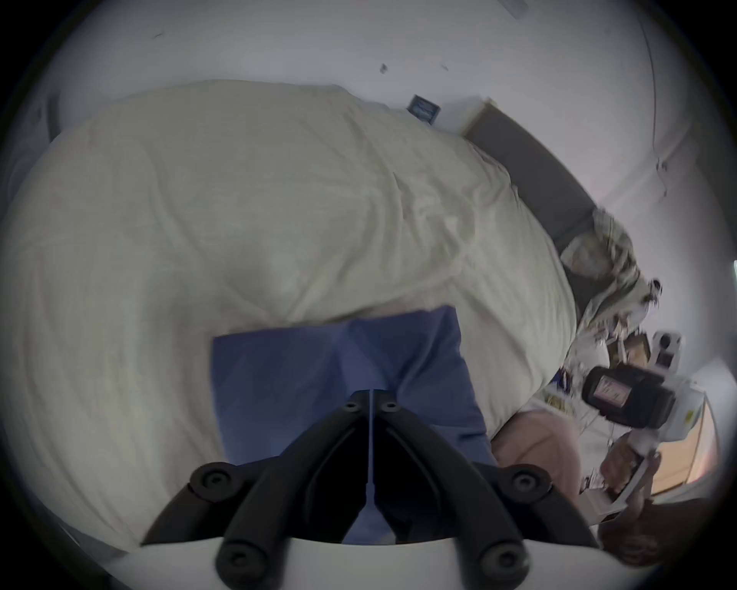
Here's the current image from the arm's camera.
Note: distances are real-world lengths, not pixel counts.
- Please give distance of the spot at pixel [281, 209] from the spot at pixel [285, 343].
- 16.5 cm
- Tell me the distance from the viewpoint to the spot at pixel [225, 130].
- 26.9 cm
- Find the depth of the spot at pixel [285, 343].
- 17.8 cm
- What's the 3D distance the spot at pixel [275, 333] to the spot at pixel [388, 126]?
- 67.9 cm
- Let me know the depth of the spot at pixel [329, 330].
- 19.9 cm
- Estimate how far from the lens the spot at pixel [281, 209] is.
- 24.3 cm
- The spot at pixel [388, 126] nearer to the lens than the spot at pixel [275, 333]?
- no
